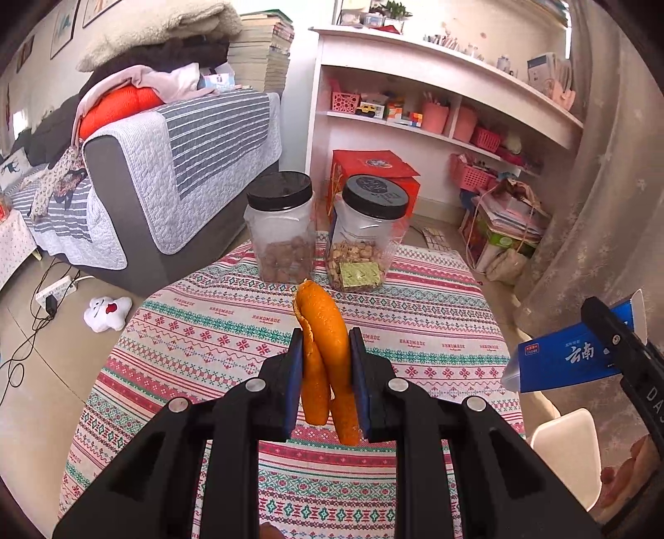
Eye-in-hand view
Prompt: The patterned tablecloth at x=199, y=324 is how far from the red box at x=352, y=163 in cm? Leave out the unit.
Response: 76.3

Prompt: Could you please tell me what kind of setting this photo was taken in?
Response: A cluttered room in a home

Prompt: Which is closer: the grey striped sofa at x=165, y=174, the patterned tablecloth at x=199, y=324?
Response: patterned tablecloth

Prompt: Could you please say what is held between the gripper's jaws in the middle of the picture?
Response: It is a long, curved orange object that looks like a pair of carrots.

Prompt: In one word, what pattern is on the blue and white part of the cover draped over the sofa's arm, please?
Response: Stripes

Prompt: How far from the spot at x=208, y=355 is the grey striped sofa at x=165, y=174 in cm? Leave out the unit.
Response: 37.8

